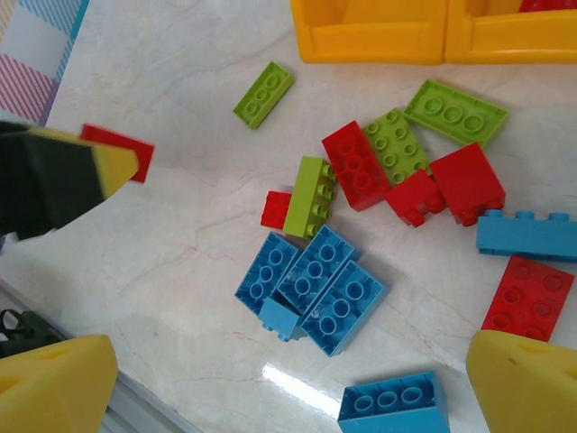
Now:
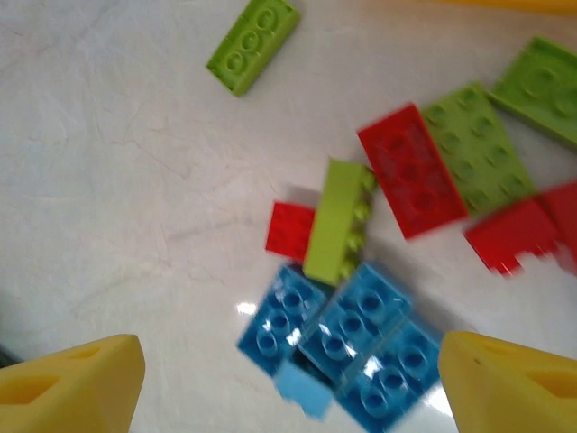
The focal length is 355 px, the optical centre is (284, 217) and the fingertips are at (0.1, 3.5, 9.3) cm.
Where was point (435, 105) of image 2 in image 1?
[372, 123]
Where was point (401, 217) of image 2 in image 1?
[348, 193]
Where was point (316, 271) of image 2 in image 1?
[291, 232]
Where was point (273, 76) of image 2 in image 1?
[276, 116]
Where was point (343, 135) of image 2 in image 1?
[317, 150]
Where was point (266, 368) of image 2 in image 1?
[255, 310]
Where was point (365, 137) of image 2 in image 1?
[326, 144]
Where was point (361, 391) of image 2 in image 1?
[319, 319]
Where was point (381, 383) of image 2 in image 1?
[333, 312]
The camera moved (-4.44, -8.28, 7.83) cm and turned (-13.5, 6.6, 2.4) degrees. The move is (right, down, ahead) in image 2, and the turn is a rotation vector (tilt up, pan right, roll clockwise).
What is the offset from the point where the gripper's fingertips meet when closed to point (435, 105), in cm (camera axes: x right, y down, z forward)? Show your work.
Match in image 1: (372, 123)
Lens distortion: small
Corrected for the turn = (372, 123) rotated by (13.5, -6.6, -2.4) degrees = (330, 26)
Shift in x = 330 − 435 = -105 px
Pixels from centre = 330 − 284 = 46 px
Depth = (focal length × move right − pixels from centre × move ahead) / shift = (355 × (-4.44) − 46 × 7.83) / (-105) = (-1576.2 − 360.18) / (-105) = -1936.38 / (-105) = 18.4 cm
Right of the camera = (x − centre x) × depth / focal length = (435 − 284) × 18.4 / 355 = 7.8 cm
Down from the camera = (y − centre y) × depth / focal length = (105 − 217) × 18.4 / 355 = -5.8 cm
From the fingertips = (right, down, depth) − fingertips = (7.8, -5.8, 18.4) − (0.1, 3.5, 9.3) = (7.7, -9.3, 9.1) cm
Between the fingers? no
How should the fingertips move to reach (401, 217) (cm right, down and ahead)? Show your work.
Match in image 1: (348, 193)
Lens distortion: small
Corrected for the turn = (348, 193) rotated by (13.5, -6.6, -2.4) degrees = (305, 105)
Shift in y = 105 − 217 = -112 px
Pixels from centre = 105 − 217 = -112 px
Depth = (focal length × move down − pixels from centre × move ahead) / shift = (355 × (-8.28) − (-112) × 7.83) / (-112) = (-2939.4 − (-876.96)) / (-112) = -2062.44 / (-112) = 18.4 cm
Right of the camera = (x − centre x) × depth / focal length = (401 − 284) × 18.4 / 355 = 6.1 cm
Down from the camera = (y − centre y) × depth / focal length = (217 − 217) × 18.4 / 355 = 0.0 cm
From the fingertips = (right, down, depth) − fingertips = (6.1, 0.0, 18.4) − (0.1, 3.5, 9.3) = (6.0, -3.5, 9.1) cm
Between the fingers? no
